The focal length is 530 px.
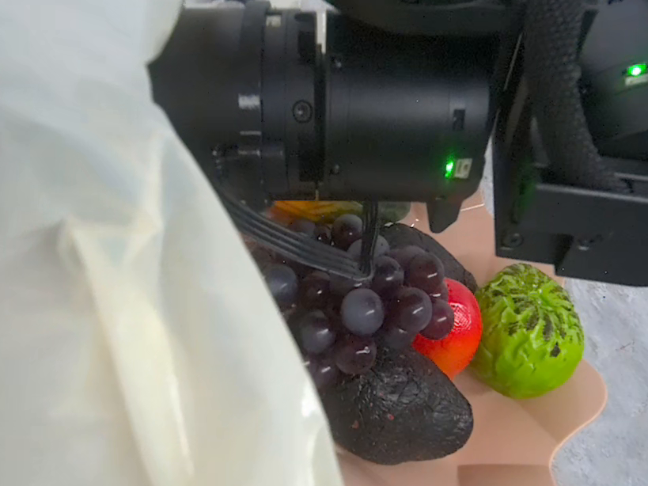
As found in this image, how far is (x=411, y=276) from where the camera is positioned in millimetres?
245

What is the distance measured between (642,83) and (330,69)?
73 millimetres

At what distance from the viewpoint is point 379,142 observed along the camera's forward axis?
0.140 metres

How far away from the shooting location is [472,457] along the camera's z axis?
11.85 inches

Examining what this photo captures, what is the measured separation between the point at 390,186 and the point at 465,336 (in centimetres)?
15.9

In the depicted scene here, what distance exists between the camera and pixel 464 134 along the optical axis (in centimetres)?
13.8

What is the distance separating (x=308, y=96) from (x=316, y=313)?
110 mm

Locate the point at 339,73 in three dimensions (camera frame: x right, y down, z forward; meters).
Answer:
(0.004, -0.039, 0.135)

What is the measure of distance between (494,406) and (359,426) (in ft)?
0.397

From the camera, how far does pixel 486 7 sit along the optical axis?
11.7cm

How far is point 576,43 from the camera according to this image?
0.118 m

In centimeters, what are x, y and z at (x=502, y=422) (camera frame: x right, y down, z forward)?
(11.0, 10.5, 32.2)

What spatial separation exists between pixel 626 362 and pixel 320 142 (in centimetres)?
42.1

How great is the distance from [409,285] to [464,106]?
119 millimetres

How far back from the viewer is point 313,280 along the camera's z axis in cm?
23.8

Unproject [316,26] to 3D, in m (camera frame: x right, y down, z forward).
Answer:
(-0.002, -0.052, 0.142)

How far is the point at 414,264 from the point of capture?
0.248 metres

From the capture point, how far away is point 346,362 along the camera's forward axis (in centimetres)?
22.7
